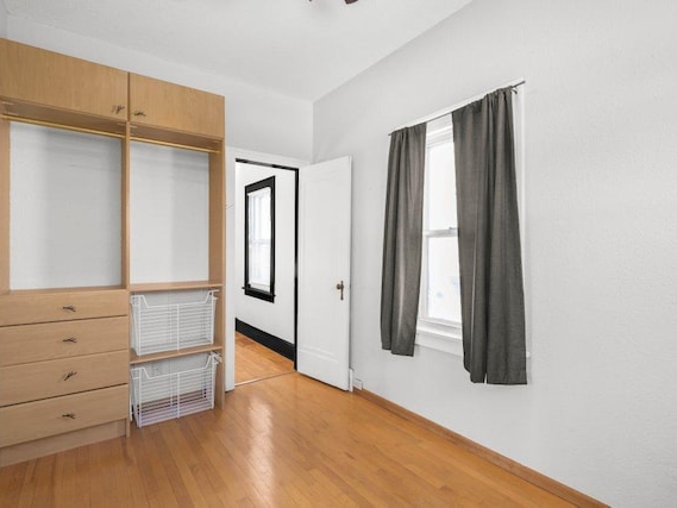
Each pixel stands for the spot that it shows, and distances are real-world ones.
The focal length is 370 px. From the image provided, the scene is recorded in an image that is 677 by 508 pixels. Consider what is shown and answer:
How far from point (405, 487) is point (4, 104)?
3.23 metres

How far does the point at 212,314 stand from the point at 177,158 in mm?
1341

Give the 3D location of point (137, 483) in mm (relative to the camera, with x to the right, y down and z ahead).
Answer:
(-1091, 1246, 2014)

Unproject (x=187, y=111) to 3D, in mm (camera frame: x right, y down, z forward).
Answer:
(-1122, -1062, 2756)

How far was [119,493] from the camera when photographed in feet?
6.34

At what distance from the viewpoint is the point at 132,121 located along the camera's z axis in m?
2.55

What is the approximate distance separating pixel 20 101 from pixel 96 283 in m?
1.26

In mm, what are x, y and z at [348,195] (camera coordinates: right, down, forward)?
(85, -519, 3291)

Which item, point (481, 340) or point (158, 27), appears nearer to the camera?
point (481, 340)

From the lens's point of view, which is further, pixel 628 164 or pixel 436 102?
pixel 436 102

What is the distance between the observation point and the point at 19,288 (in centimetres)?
251

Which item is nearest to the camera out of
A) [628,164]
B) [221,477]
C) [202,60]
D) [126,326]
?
[628,164]

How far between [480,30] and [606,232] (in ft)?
4.82

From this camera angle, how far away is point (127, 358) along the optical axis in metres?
2.50

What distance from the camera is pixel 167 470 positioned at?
213 centimetres

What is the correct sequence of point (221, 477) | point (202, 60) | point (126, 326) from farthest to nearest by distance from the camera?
point (202, 60) > point (126, 326) > point (221, 477)

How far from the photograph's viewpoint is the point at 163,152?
10.00 ft

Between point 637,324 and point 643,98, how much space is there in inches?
39.9

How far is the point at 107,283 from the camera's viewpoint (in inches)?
110

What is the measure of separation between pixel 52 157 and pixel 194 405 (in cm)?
211

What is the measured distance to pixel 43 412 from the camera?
2218mm

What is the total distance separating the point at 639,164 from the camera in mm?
1665

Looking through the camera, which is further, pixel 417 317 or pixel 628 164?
pixel 417 317
